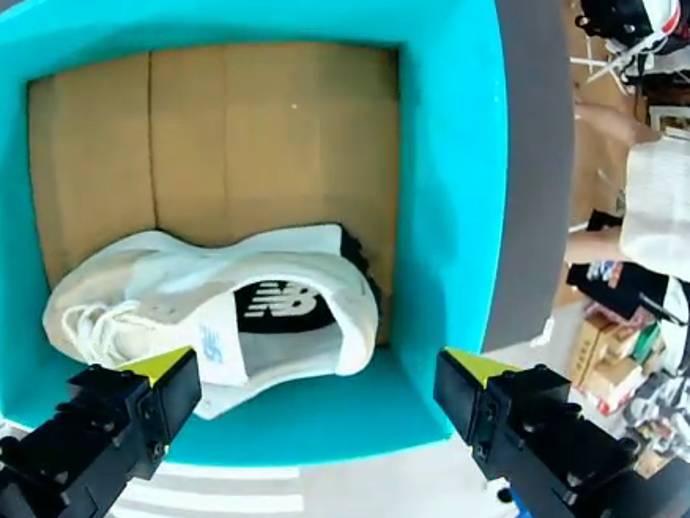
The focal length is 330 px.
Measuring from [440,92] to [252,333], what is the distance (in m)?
0.221

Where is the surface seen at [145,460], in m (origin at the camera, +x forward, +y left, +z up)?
(0.064, 0.050, -0.055)

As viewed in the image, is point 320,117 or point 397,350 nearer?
point 320,117

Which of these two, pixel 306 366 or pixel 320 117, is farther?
pixel 320 117

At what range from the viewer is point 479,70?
5.69 inches

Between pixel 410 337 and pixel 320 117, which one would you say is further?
pixel 410 337

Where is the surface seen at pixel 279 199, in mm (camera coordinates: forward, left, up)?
(264, 53, 48)

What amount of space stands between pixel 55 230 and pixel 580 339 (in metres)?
2.187

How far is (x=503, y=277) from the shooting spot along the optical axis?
347 millimetres

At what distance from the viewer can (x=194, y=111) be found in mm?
227

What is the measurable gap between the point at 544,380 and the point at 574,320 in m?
1.944

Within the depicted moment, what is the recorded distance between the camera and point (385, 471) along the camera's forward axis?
1.594 metres

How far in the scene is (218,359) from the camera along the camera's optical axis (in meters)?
0.180

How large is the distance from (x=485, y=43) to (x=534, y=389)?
15.6cm

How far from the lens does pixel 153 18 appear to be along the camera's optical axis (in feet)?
0.467

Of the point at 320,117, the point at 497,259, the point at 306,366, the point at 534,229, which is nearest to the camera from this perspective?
the point at 497,259

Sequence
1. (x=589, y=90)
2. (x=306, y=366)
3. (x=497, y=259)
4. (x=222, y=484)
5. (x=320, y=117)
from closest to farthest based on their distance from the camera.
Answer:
(x=497, y=259) < (x=306, y=366) < (x=320, y=117) < (x=589, y=90) < (x=222, y=484)

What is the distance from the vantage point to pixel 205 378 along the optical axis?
0.186 metres

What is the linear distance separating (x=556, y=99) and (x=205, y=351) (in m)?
0.414

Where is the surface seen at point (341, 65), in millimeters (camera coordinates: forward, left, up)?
(238, 1, 156)

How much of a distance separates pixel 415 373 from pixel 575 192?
1.434m

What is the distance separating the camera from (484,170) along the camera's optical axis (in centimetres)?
16.1

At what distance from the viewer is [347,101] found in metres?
0.249
